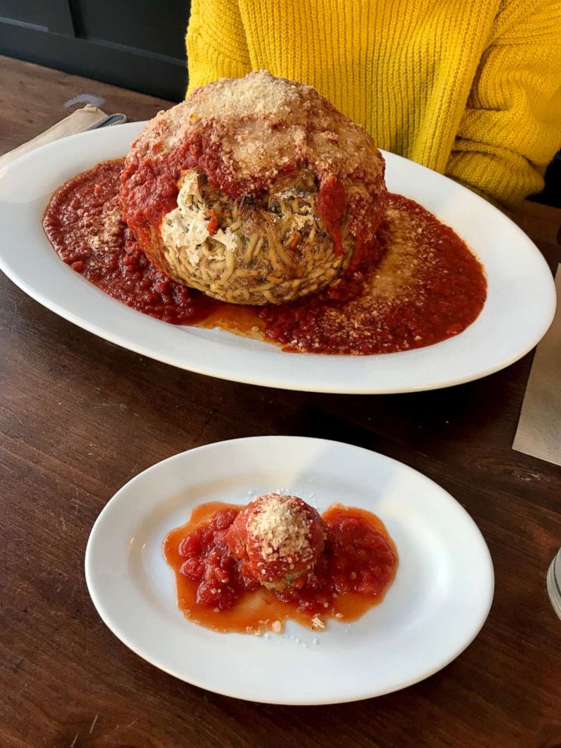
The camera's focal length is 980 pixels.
- From the camera, how far is the white oval plate at (293, 657) (centimeters)?
- Around 56.1 centimetres
- What's the range from the camera to the small meatball at (277, 540) (centimeters)?
- Around 56.4 centimetres
- How far into the scene is the giant meatball at (254, 191), counting from the camera (centimeters)?
- Around 75.7 centimetres
- Of the two, point (247, 427) and point (504, 286), which is closest to the camera?
- Point (247, 427)
